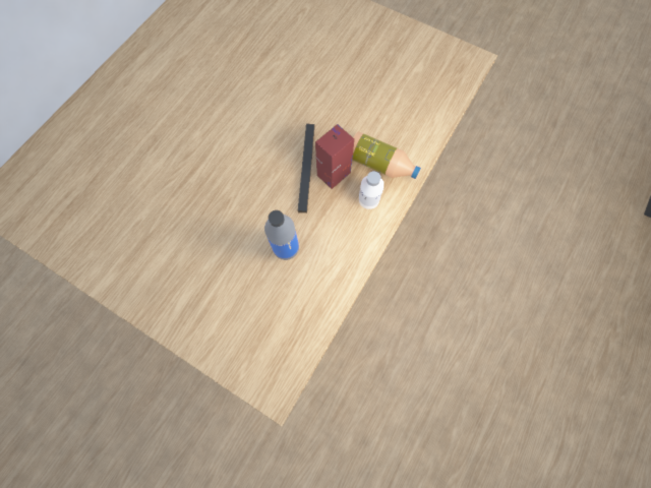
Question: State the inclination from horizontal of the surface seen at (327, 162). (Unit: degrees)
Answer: 90

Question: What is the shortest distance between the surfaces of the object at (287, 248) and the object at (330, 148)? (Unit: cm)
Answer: 15.5

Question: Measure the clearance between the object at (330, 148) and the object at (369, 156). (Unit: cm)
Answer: 1.2

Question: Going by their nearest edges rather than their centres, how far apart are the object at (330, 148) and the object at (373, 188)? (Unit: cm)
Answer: 5.7

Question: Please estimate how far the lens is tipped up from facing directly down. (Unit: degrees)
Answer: 19

